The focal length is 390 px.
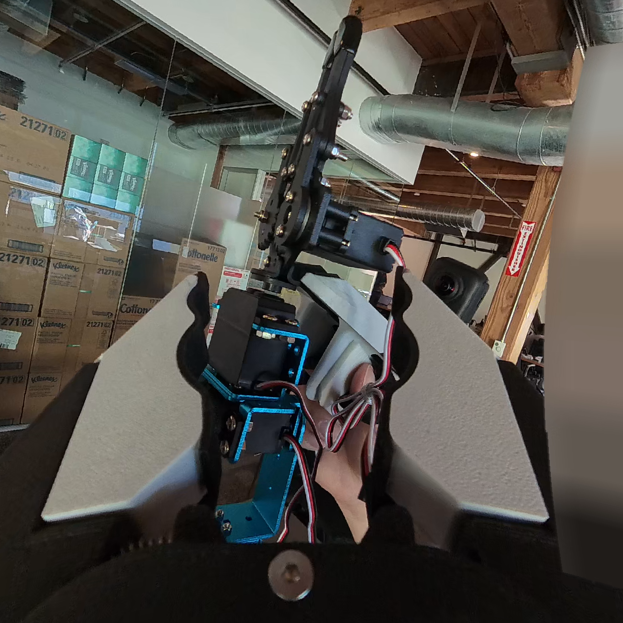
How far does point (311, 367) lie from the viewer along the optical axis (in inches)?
8.05

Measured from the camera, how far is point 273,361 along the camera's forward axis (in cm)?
16.1

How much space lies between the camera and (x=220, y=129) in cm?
454.9

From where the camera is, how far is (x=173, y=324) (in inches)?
4.03

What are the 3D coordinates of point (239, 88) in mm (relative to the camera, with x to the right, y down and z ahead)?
(-721, -2257, 3849)

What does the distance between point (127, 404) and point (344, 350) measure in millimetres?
131

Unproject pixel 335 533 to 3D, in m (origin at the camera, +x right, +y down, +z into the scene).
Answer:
(0.022, 0.201, 0.354)

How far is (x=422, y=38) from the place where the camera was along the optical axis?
3.30 m

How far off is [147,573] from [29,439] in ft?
0.13

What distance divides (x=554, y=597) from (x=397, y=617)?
2.3cm

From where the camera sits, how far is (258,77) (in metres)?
2.55

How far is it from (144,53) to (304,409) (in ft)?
12.11

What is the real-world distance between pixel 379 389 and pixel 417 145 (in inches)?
169.13

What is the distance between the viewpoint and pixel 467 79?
10.820ft

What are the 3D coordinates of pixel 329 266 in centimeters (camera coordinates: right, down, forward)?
(17.6, -44.4, 374.3)

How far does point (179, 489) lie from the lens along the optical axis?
6.9cm

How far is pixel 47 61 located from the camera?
7.261 ft

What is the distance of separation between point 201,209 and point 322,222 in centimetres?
271.4
